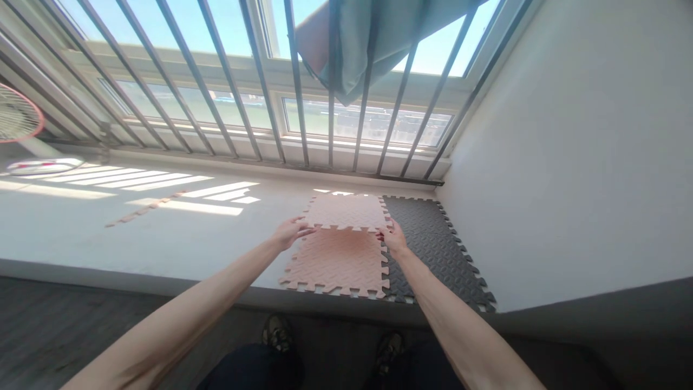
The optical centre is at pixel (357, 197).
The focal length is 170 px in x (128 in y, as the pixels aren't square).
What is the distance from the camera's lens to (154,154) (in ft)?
2.903

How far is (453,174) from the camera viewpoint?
0.787 metres

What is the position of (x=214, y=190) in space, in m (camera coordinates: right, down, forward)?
(-0.691, -0.046, 0.810)

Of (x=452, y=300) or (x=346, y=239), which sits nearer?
(x=452, y=300)

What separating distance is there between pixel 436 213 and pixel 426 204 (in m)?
0.083

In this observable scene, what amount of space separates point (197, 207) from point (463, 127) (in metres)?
1.228

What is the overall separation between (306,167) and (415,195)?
0.614 meters

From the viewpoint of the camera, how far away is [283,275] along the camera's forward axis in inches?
18.53

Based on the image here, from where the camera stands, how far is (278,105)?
2.562ft

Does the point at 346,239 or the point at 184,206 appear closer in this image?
the point at 346,239

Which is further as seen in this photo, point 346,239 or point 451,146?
point 451,146

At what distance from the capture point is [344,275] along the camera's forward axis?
480 millimetres

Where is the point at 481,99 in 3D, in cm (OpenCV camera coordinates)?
(48.8, -51.0, 65.6)

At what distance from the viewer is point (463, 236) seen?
651 millimetres

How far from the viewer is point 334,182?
96.0cm

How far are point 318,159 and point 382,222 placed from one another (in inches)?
20.82

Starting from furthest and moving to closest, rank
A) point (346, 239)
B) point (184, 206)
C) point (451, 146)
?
point (451, 146), point (184, 206), point (346, 239)

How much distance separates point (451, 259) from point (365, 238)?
30.2 centimetres

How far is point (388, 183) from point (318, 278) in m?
0.725

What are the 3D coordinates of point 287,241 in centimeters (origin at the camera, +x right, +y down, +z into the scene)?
(-16.7, 13.8, 39.8)

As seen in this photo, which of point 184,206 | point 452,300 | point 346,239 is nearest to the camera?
point 452,300

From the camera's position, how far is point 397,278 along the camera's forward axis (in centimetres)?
48.6

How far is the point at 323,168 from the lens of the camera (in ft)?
2.853
